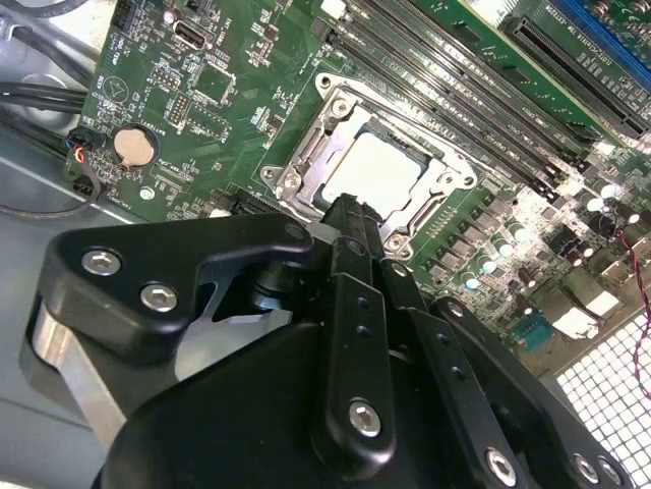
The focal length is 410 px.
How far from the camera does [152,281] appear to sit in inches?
2.85

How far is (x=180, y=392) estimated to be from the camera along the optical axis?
6.0cm

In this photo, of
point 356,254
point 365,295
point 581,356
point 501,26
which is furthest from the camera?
point 581,356

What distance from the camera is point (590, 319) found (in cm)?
23.4

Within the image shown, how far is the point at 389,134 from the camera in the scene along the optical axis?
0.672 ft

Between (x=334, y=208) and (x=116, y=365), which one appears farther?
(x=334, y=208)

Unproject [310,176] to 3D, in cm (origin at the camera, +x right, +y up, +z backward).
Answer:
(-0.7, 3.5, -21.3)

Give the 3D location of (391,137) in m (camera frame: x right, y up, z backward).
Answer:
(0.034, 0.054, -0.205)

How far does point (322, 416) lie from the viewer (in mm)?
61

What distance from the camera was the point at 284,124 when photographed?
0.21 metres

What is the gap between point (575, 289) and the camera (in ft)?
0.79

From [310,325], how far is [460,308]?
0.05m

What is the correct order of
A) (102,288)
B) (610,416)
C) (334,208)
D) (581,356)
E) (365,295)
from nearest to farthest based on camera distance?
1. (102,288)
2. (365,295)
3. (334,208)
4. (610,416)
5. (581,356)

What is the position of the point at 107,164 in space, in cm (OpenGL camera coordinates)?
(-11.7, 4.2, -21.7)

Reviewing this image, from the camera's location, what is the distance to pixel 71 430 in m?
0.13

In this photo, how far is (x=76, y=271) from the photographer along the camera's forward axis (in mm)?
67

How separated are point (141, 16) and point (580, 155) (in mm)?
224

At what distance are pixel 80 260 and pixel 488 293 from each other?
0.24 m

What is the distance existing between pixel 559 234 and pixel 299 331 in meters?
0.21

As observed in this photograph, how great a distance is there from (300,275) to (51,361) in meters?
0.06

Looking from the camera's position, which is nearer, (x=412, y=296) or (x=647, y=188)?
(x=412, y=296)

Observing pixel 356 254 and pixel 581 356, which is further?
pixel 581 356

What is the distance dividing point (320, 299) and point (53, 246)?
0.06 metres
